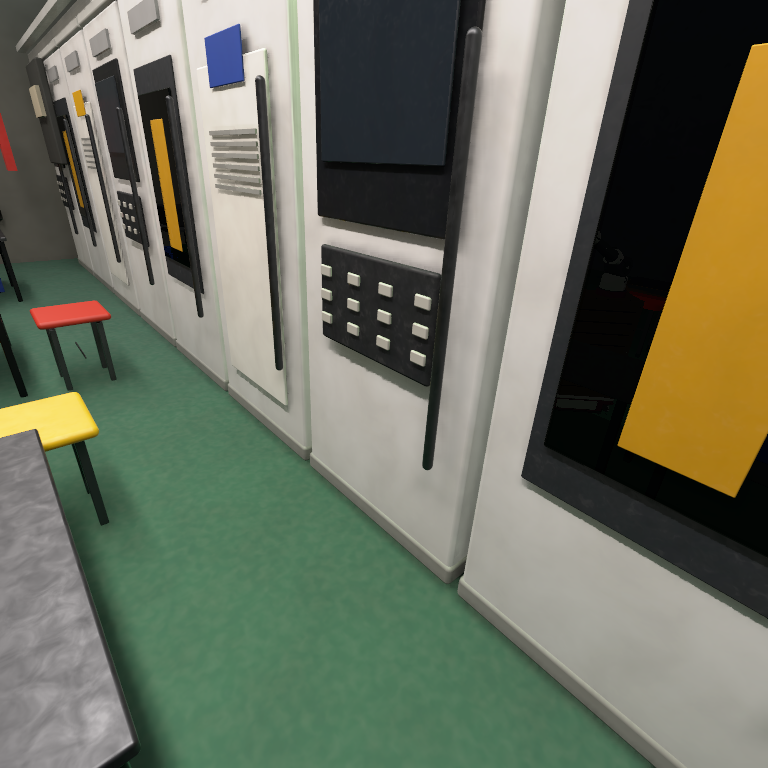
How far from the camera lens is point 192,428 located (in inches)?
109.67

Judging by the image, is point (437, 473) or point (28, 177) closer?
point (437, 473)

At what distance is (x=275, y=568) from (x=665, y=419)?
1.562 m

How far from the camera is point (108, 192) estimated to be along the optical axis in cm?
422.2

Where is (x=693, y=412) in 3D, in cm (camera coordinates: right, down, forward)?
(66.0, 6.1, 93.5)

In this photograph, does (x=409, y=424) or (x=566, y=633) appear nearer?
(x=566, y=633)

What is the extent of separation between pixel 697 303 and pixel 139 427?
2.914 metres

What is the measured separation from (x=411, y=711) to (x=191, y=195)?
2918 millimetres

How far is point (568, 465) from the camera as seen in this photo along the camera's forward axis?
1.216m

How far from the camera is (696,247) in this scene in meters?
0.855

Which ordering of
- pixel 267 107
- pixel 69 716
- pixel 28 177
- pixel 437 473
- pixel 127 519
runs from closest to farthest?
pixel 69 716 < pixel 437 473 < pixel 267 107 < pixel 127 519 < pixel 28 177

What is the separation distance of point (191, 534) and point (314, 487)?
622 millimetres

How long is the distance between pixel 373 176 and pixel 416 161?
0.221m

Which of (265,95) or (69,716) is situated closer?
(69,716)

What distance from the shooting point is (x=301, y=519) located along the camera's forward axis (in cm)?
211.6

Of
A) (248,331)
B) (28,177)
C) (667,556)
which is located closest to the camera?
(667,556)

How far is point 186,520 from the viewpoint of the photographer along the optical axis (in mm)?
2077

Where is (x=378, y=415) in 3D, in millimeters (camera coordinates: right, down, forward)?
(-23, 134, 1865)

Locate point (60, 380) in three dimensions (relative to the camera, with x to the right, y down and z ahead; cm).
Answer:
(-242.9, -2.6, 329.0)

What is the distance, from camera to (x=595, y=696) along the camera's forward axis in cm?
137.1

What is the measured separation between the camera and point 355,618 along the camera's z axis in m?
1.665

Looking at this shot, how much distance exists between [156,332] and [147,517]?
8.867 feet

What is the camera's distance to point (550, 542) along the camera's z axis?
4.446ft
